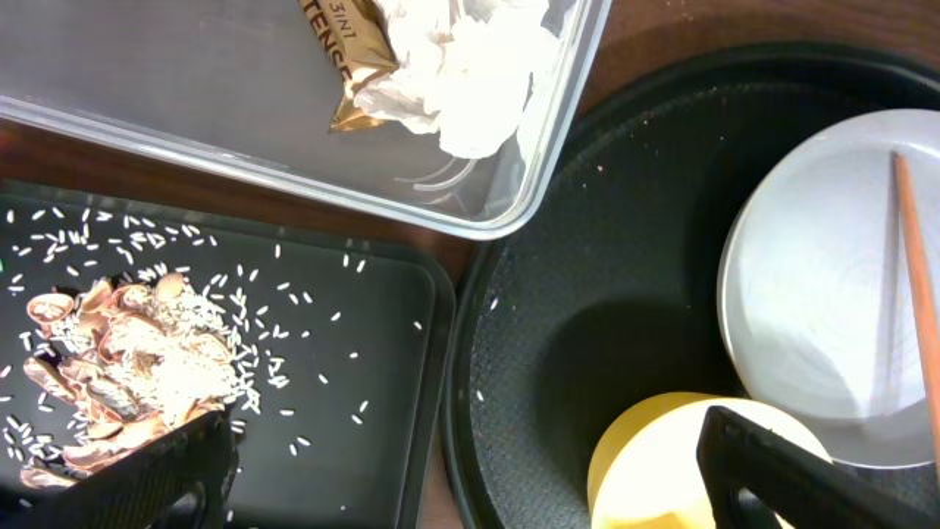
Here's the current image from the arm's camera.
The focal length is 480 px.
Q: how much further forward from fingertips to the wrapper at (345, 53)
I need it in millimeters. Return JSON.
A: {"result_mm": 160}
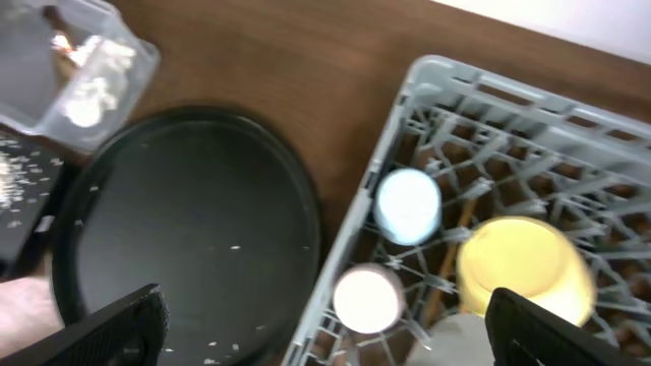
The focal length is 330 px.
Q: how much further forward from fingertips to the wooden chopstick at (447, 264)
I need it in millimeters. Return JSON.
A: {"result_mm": 230}
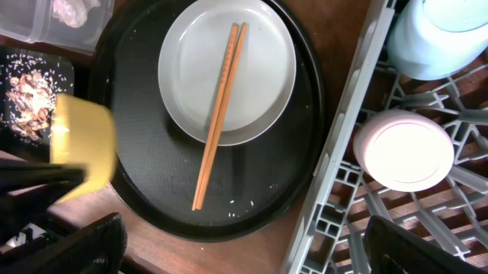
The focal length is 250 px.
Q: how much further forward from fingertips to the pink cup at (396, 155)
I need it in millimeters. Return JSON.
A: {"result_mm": 88}
